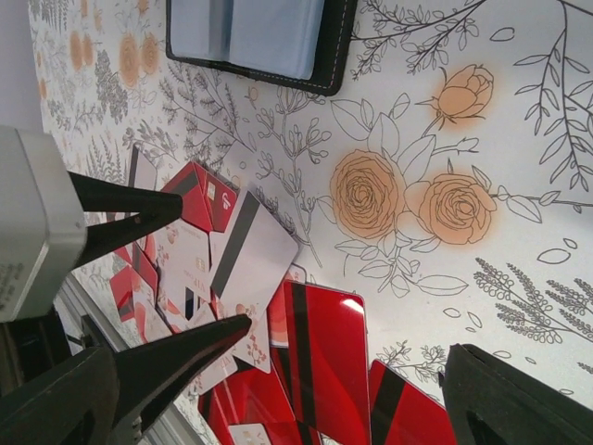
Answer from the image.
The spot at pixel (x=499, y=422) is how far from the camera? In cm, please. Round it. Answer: The z-distance from the camera to the spot at pixel (x=499, y=422) is 8 cm.
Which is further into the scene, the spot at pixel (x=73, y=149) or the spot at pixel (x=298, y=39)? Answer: When the spot at pixel (x=73, y=149) and the spot at pixel (x=298, y=39) are compared by camera distance, the farther is the spot at pixel (x=73, y=149).
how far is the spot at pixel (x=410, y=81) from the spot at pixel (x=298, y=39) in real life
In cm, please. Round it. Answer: The distance of the spot at pixel (x=298, y=39) from the spot at pixel (x=410, y=81) is about 5 cm.
